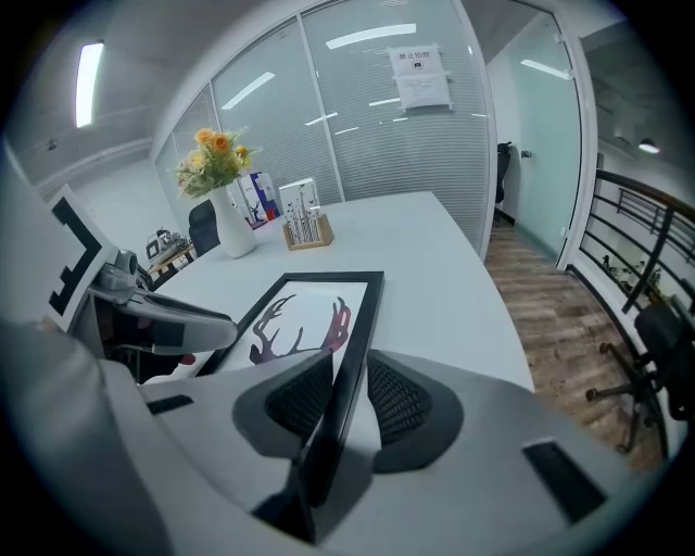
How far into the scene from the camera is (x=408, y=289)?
0.175m

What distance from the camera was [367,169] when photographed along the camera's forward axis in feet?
3.501

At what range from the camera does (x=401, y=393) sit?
0.071m

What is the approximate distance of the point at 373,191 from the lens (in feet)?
3.773

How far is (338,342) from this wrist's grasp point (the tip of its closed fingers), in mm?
21

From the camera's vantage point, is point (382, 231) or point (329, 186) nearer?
point (382, 231)

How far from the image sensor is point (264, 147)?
1112 millimetres

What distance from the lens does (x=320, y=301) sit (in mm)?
175

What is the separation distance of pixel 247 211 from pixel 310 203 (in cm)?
70.0

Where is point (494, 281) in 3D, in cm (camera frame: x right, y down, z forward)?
(114.4, 7.0, 105.5)

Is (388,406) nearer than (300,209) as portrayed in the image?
Yes

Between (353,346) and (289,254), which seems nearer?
(353,346)

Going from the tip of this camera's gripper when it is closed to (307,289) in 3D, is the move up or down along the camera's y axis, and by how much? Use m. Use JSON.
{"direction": "up", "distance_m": 0.033}

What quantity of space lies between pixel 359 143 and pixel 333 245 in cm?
107.4

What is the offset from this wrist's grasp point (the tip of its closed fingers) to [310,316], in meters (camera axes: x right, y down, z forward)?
(-0.034, -0.009, 0.053)

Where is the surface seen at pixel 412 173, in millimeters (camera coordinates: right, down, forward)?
(427, -694, 998)

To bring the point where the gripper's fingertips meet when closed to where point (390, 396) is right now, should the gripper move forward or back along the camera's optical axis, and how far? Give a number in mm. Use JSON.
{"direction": "back", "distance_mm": 28}

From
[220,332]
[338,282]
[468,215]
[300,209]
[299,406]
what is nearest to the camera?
[299,406]

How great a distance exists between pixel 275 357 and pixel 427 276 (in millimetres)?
182

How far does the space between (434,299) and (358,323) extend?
3.21 inches

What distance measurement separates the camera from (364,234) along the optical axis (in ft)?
1.131

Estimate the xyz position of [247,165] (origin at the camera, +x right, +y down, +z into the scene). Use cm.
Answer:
(-29.6, -30.7, 37.2)

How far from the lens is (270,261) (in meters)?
0.335

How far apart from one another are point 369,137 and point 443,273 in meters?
1.194

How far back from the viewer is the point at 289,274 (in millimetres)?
236

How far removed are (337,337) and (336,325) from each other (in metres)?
0.013

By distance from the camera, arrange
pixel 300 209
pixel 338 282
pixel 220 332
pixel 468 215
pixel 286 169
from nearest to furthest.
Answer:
pixel 220 332, pixel 338 282, pixel 300 209, pixel 468 215, pixel 286 169
